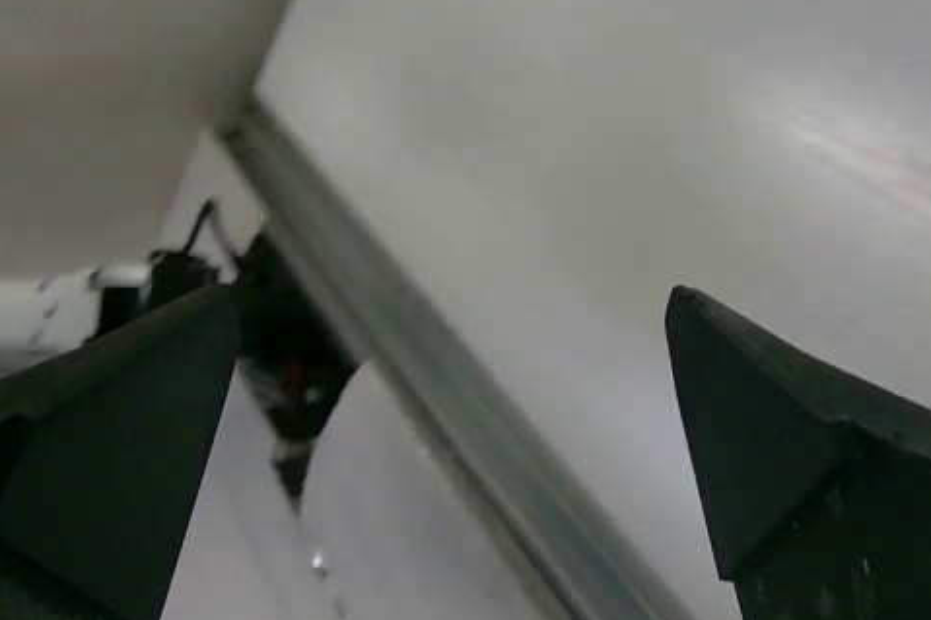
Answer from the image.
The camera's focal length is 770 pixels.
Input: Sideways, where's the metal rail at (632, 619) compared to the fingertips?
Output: 8.1 cm to the right to line up with the metal rail at (632, 619).
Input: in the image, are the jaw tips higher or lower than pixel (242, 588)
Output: In the image, the jaw tips appear higher than pixel (242, 588).
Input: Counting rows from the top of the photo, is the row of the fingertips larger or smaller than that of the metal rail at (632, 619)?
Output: The row number is smaller for the fingertips.
